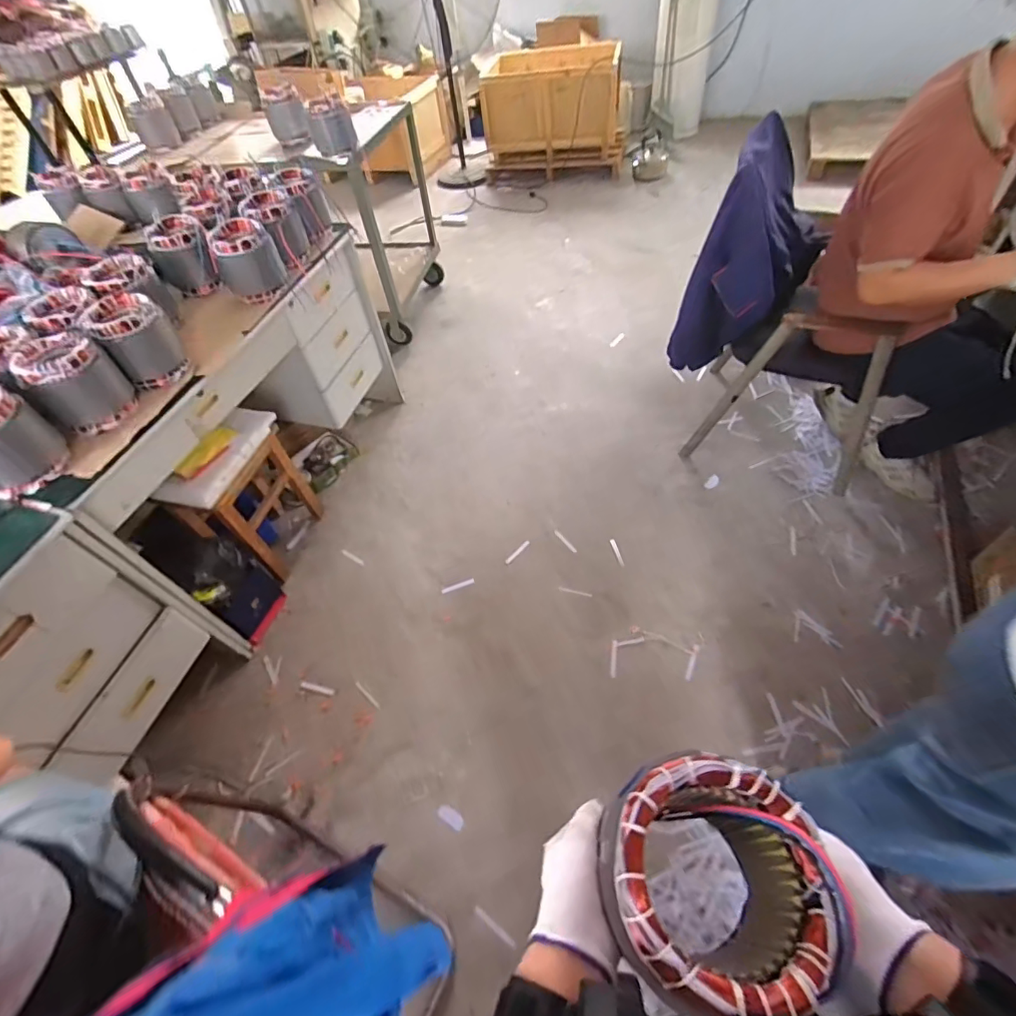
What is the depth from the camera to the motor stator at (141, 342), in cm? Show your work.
Edge pixels: (101, 298), (178, 380)
Physical span parallel to the image plane ≈ 25.9 cm
Span in pixels = sqrt((178 - 101)^2 + (380 - 298)^2) = 112 px
Focal length ≈ 500 px
Distance from the camera = focal length * physical span / span in pixels = 500 * 25.9 / 112 = 115.6 cm
